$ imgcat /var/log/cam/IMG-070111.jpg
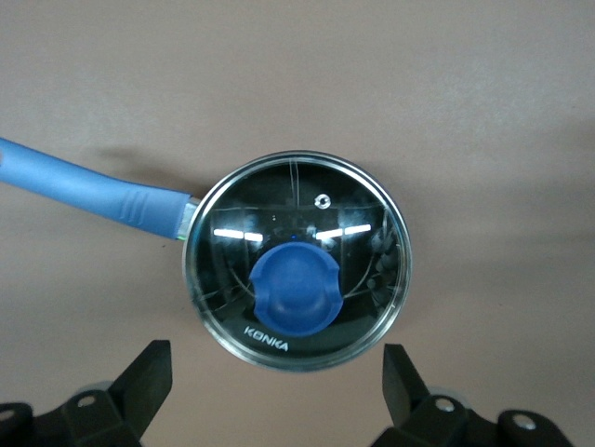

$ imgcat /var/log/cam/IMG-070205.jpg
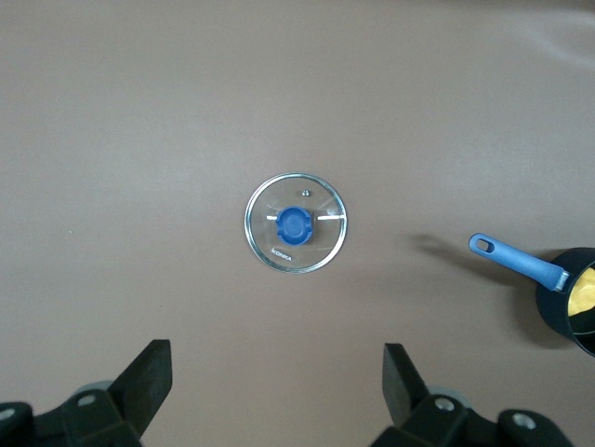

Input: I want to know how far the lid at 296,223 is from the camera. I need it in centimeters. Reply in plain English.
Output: The lid at 296,223 sits 56.0 cm from the camera.
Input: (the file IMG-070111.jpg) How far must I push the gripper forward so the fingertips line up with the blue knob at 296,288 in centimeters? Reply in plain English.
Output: For the fingertips to be even with the blue knob at 296,288, the arm must advance 7.0 cm.
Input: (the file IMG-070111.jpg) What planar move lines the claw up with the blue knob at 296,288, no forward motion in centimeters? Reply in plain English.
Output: In its own frame, the gripper should go toward the blue knob at 296,288 by 0.7 cm right and 1.7 cm up.
